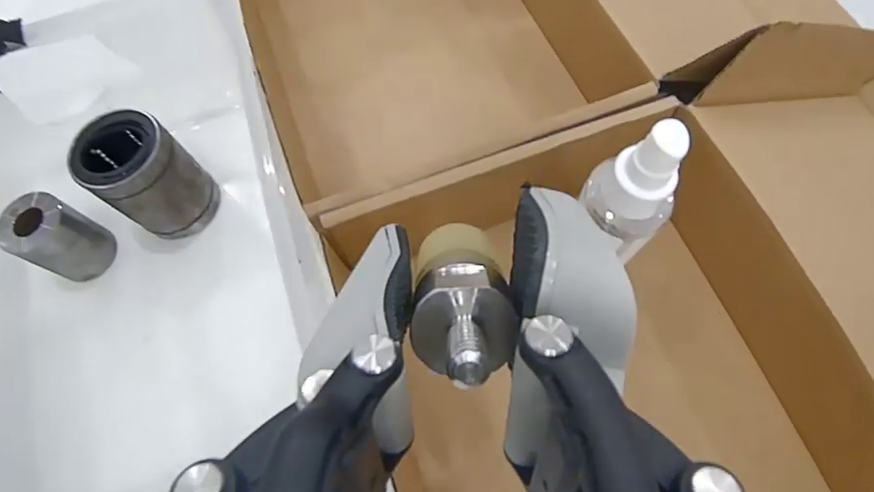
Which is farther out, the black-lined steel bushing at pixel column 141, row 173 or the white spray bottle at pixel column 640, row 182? The black-lined steel bushing.
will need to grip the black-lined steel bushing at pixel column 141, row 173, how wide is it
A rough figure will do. 5 centimeters.
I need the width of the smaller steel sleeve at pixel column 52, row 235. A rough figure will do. 4 centimeters.
